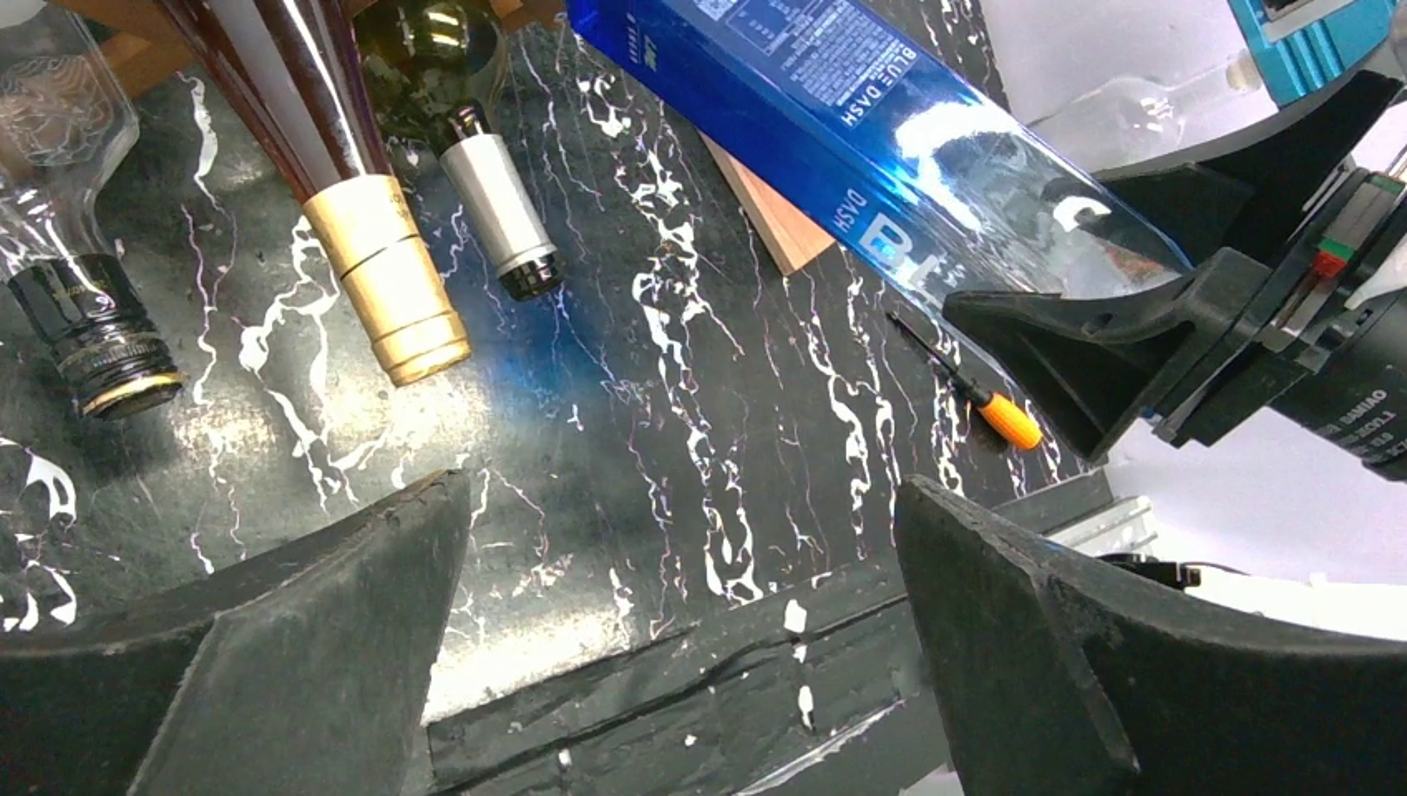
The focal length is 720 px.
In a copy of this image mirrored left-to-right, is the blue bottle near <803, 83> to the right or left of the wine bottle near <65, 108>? left
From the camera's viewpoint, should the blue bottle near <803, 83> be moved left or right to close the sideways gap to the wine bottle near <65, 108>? left
